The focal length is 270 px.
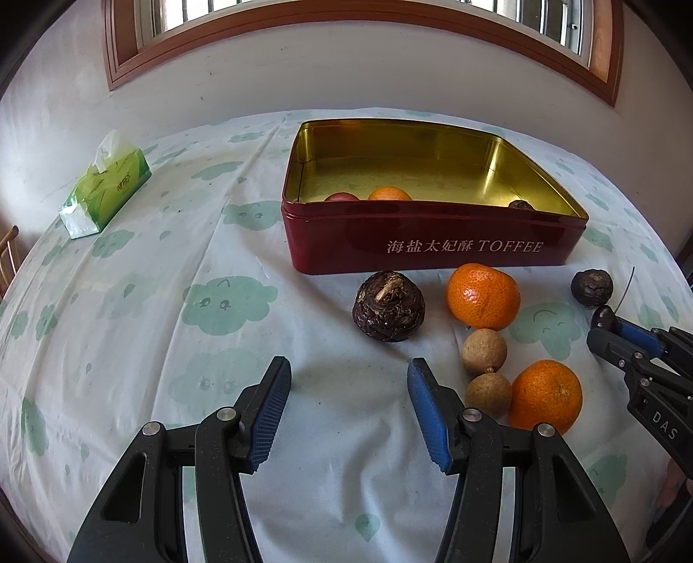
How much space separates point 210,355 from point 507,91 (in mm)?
795

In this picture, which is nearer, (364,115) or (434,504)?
(434,504)

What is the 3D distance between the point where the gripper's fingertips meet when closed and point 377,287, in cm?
4.0

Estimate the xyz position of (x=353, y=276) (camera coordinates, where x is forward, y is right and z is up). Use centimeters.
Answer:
(16.7, 0.3, 1.0)

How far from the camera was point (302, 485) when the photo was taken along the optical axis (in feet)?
0.302

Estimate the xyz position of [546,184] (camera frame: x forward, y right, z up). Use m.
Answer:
(0.189, 0.192, 0.105)

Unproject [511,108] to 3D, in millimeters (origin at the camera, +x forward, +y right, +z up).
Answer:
(476, 428, 483)

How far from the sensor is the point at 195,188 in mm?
250

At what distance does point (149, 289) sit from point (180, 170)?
233 mm

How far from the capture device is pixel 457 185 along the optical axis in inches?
9.71

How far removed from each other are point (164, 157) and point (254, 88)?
0.308 meters

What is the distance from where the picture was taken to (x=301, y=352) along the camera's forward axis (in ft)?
0.439

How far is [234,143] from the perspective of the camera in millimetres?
335

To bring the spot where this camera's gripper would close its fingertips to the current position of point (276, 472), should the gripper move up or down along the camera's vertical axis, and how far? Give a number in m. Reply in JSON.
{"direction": "down", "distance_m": 0.044}

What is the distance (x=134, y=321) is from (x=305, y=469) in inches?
5.88

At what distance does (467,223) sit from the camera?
14.1cm

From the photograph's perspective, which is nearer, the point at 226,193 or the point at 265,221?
the point at 265,221

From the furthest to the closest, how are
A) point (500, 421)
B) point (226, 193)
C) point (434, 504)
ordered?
point (226, 193)
point (500, 421)
point (434, 504)

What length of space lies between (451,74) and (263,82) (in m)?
0.450

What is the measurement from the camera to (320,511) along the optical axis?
0.085 metres

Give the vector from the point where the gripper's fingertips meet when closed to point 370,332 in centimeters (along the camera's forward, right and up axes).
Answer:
(0.2, 1.1, 1.5)

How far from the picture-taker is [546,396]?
0.086 metres

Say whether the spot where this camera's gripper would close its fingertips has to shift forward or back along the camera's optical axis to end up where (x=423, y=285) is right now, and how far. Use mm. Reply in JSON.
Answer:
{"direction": "forward", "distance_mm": 32}

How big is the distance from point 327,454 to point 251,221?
0.179 metres

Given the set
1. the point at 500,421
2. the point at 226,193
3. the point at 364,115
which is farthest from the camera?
the point at 364,115

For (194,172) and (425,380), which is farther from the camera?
(194,172)

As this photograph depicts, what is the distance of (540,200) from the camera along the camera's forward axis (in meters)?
0.206
